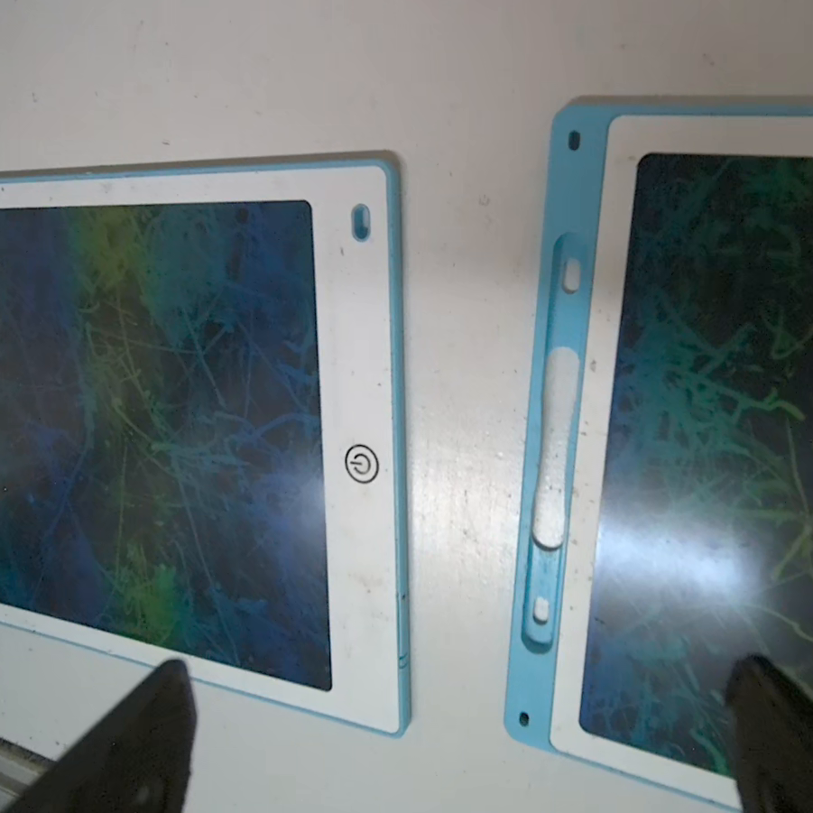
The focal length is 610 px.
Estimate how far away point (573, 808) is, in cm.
20.3
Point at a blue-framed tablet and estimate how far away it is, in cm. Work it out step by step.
Position in the image: (130, 343)
Edges: (114, 171), (124, 656)
Size in the image = √((124 - 114)² + (656 - 171)²) = 485 px
Actual size ≈ 19.0 cm
Depth = focal length × actual size / size in the image = 610 × 19.0 / 485 = 23.9 cm
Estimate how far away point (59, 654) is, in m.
0.282
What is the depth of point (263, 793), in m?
0.252
